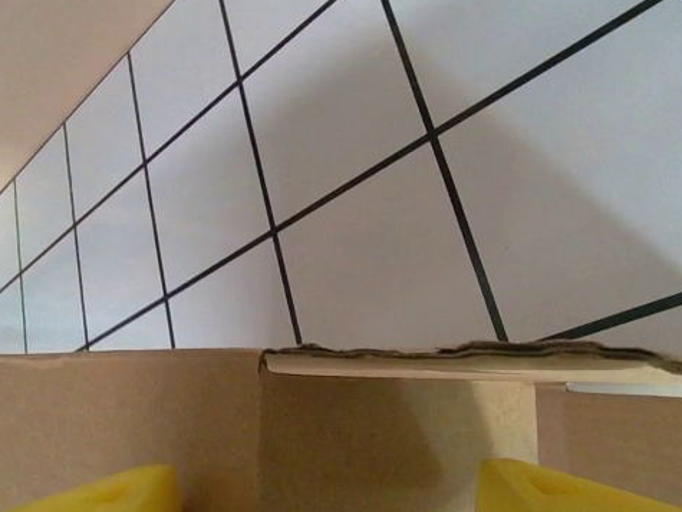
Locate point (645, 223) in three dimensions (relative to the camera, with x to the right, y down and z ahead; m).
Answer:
(0.103, -0.011, 0.197)

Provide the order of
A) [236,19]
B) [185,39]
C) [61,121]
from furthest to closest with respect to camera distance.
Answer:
[61,121] → [185,39] → [236,19]

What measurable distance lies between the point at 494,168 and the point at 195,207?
7.51 inches

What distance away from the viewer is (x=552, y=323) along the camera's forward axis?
0.690 feet

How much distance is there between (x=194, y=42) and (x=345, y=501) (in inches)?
13.60

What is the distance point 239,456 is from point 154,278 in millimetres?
298

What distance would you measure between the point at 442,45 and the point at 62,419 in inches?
8.46

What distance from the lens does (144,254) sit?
376 millimetres

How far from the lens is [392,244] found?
0.26m

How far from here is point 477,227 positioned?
0.767ft

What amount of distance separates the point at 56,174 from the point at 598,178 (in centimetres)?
42.7

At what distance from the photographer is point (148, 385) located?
106mm

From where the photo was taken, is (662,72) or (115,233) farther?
(115,233)

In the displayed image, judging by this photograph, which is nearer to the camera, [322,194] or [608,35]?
[608,35]

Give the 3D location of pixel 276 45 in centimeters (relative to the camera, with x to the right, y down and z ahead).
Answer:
(-3.7, -11.9, 32.3)

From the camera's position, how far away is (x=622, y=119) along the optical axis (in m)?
0.21

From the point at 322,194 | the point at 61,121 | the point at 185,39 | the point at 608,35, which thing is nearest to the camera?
the point at 608,35

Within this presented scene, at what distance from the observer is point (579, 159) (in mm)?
213

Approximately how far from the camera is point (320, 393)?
9.5cm

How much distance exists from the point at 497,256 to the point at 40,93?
0.39 metres

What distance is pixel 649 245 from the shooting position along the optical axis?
0.640 ft

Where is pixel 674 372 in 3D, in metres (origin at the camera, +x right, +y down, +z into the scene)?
(0.104, 0.037, 0.180)

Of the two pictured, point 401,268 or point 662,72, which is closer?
point 662,72
